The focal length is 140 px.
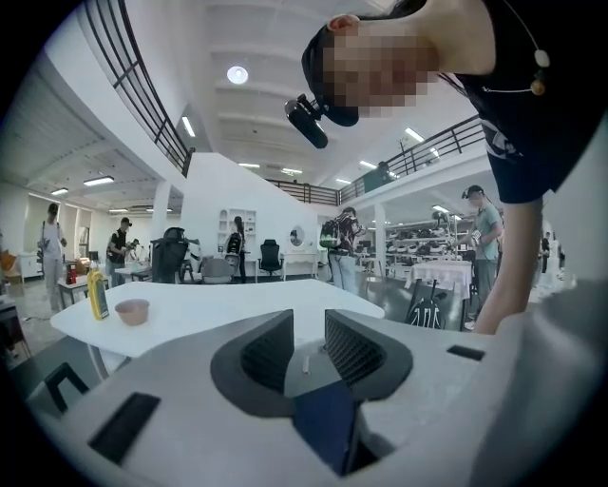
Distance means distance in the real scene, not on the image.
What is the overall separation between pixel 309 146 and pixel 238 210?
4000mm

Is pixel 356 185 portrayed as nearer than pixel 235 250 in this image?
No

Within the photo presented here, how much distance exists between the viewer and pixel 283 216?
12.291 ft

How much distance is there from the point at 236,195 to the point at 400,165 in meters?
4.58

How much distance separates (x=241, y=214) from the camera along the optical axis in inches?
129.55

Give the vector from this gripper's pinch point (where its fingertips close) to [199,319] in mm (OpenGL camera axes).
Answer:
(-340, -191, -244)

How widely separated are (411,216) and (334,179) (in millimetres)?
3386

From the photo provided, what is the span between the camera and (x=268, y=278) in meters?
3.34

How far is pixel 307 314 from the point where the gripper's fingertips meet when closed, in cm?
38.6

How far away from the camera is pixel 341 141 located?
477.6cm

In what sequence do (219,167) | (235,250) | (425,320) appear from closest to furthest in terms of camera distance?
(425,320)
(235,250)
(219,167)

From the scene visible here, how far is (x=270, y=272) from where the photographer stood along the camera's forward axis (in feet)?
10.92

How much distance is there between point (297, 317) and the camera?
0.43 metres

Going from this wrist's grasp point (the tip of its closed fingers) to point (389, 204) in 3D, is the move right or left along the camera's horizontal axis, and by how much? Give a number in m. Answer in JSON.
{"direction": "right", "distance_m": 2.475}

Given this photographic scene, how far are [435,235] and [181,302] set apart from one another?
4063mm

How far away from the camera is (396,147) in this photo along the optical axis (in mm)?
3595

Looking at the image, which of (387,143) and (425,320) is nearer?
(425,320)

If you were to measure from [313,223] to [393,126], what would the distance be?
3.95m

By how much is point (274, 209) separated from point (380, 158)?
155.32 inches

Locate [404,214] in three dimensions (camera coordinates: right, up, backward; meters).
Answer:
(2.924, 0.789, -3.770)

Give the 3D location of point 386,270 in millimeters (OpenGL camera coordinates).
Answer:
(2321, -867, -3816)

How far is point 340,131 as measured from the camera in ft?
14.46

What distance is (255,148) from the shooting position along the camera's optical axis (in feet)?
16.06

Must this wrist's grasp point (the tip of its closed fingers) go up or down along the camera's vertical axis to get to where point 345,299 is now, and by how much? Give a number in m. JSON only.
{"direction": "down", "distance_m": 0.195}

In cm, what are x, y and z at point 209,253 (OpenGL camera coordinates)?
(-222.3, -29.0, -292.0)

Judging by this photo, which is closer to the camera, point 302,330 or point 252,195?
point 302,330

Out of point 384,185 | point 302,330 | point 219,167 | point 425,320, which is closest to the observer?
point 302,330
